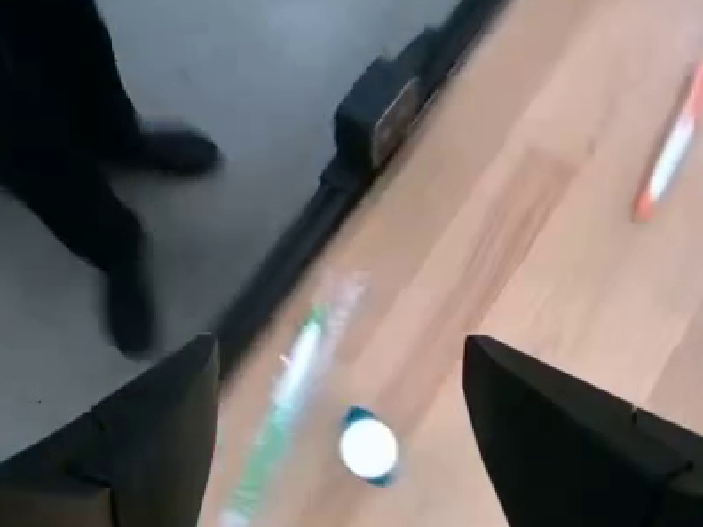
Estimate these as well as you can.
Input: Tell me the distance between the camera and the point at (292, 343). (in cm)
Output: Estimated at 32.3 cm.
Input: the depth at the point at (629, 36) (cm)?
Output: Roughly 38.9 cm from the viewpoint.
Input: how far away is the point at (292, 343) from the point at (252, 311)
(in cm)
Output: Around 2.8 cm.
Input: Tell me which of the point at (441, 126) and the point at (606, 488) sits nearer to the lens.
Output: the point at (606, 488)
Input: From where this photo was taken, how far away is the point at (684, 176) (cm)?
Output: Maybe 36.2 cm.
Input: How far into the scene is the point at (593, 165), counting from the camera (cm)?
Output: 36.2 cm from the camera.
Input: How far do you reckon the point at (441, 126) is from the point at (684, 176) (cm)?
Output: Somewhere around 14.6 cm.
